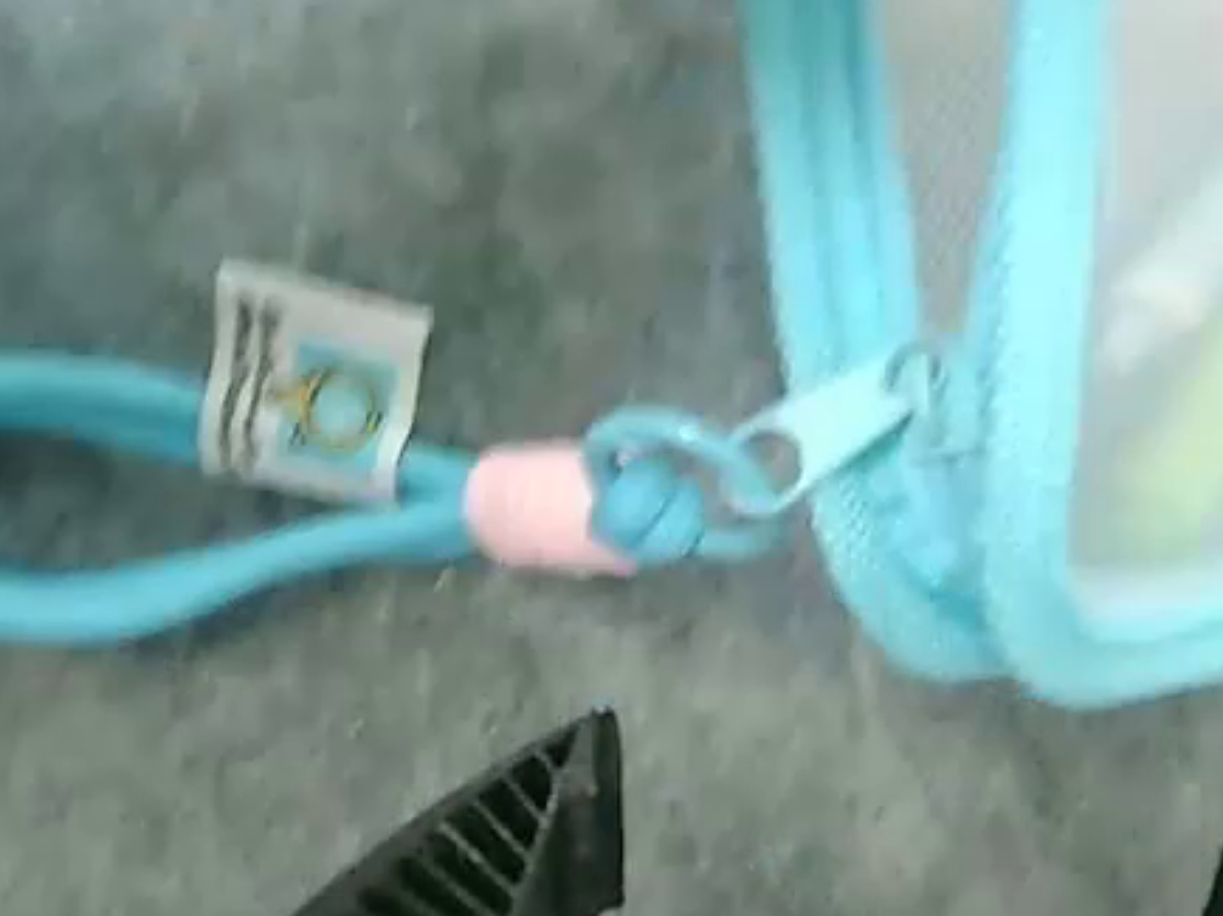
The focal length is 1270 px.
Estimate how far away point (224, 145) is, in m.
0.194
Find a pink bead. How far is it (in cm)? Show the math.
Position in the image: (525, 503)
Edges: (548, 443), (548, 567)
Size in the image = 567 - 443 = 124 px
True size ≈ 1.9 cm
Distance from the camera = focal length * true size / size in the image = 1270 * 1.9 / 124 = 19.5 cm
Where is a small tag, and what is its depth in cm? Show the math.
Position in the image: (319, 362)
Edges: (213, 367), (415, 404)
Size in the image = sqrt((415 - 213)^2 + (404 - 367)^2) = 205 px
True size ≈ 3.0 cm
Distance from the camera = focal length * true size / size in the image = 1270 * 3.0 / 205 = 18.6 cm
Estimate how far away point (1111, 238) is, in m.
0.228
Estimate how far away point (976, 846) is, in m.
0.213
